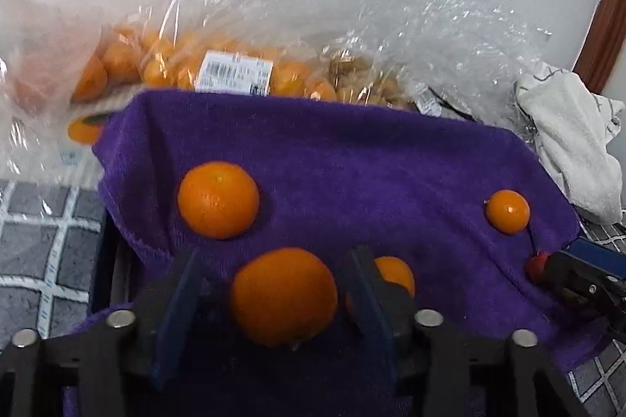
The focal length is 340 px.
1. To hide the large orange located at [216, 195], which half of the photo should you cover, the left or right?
Left
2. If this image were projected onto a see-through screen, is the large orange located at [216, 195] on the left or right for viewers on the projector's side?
Left
